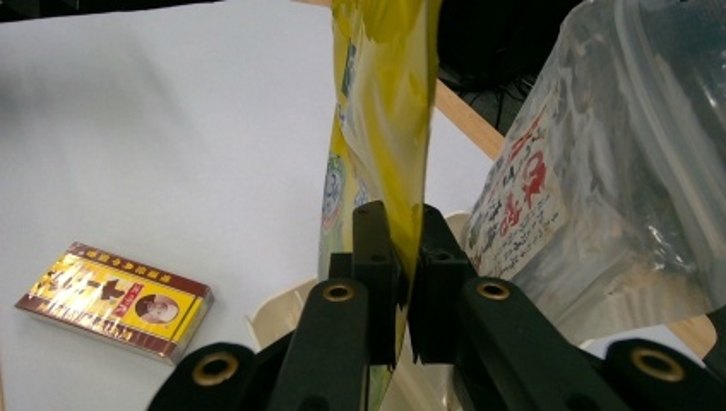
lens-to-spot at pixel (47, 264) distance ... 12.1 inches
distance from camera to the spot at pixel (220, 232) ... 13.7 inches
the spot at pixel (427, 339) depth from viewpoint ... 3.2 inches
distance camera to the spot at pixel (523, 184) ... 7.7 inches
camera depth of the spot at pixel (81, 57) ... 18.4 inches
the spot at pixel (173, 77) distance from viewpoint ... 18.6 inches
